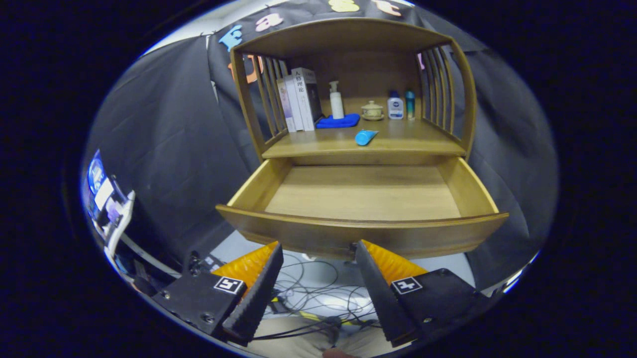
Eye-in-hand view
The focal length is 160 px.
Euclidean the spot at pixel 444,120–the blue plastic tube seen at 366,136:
28.9 cm
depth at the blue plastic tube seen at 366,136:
33.2 cm
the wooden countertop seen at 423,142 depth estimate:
33.2 cm
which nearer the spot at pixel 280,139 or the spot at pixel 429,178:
the spot at pixel 429,178
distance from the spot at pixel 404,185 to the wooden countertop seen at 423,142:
14.1 cm
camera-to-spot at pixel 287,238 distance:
22.7 cm
